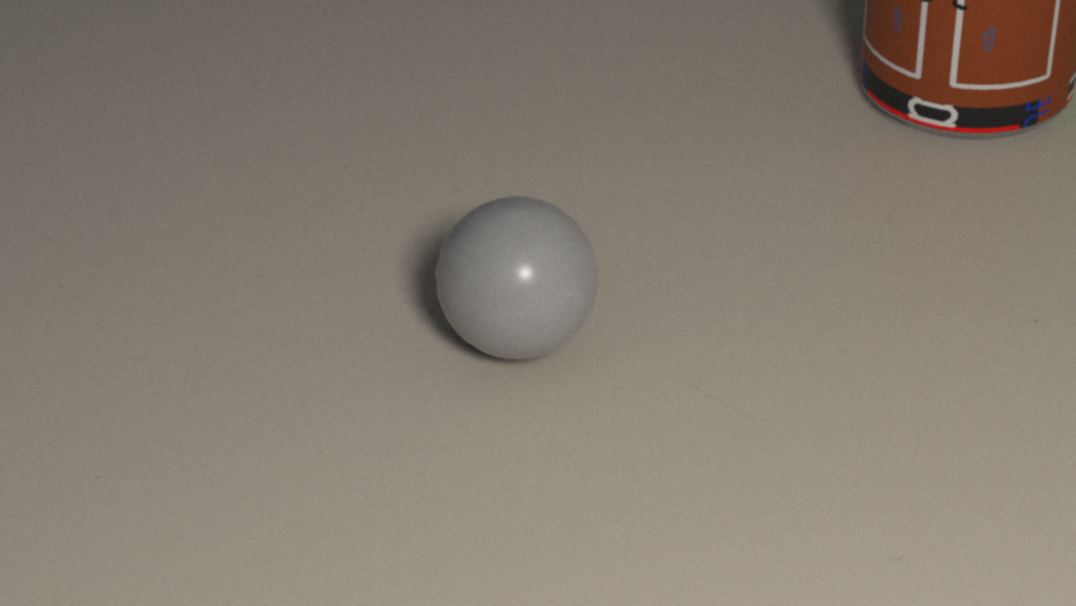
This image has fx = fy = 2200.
distance from the ball at (517, 278) to point (483, 190) is roughly 10 cm
The ball at (517, 278) lies at roughly 56 cm from the camera.
Between point (509, 269) and point (483, 190), the object deeper in the scene is point (483, 190).
The vector from point (483, 194) to point (108, 146) has a length of 12 cm.
Measured from the camera, point (187, 138) is 68 cm away.
